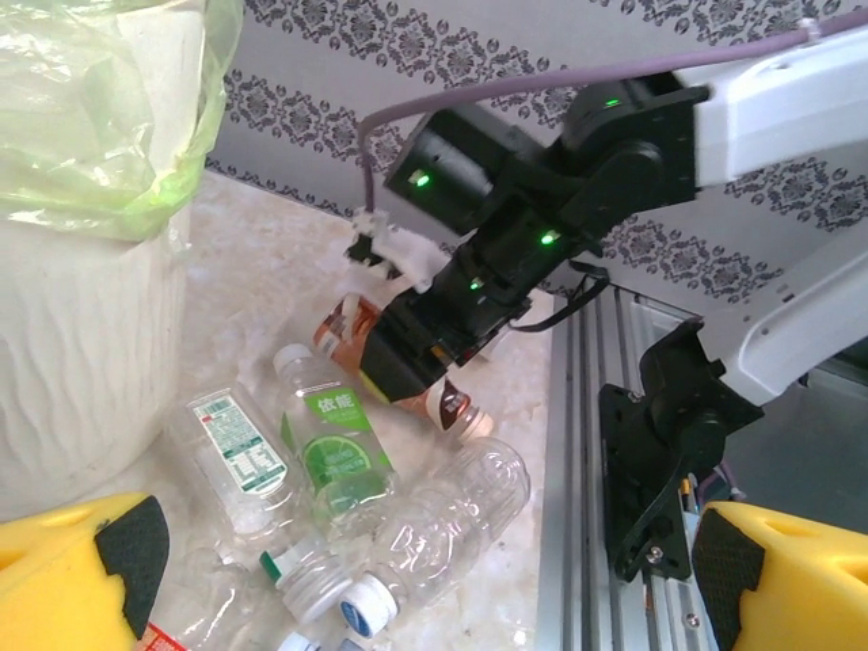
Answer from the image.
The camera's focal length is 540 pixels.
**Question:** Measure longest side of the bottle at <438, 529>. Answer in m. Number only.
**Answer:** 0.158

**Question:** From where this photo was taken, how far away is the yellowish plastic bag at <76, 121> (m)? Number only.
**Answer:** 0.187

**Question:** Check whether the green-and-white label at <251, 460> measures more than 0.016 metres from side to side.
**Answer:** Yes.

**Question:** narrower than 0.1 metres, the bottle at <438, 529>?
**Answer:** Yes.

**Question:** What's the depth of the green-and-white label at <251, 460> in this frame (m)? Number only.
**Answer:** 0.340

